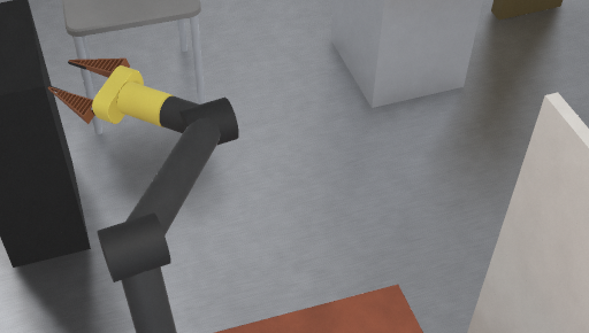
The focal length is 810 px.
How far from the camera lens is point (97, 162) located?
108.14 inches

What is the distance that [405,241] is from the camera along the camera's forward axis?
2.531m

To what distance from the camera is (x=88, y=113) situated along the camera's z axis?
119.4 centimetres

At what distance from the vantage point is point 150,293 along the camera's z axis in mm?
920

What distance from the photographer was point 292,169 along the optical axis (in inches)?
107.74

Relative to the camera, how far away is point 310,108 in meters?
2.946

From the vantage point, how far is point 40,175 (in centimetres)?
219.8
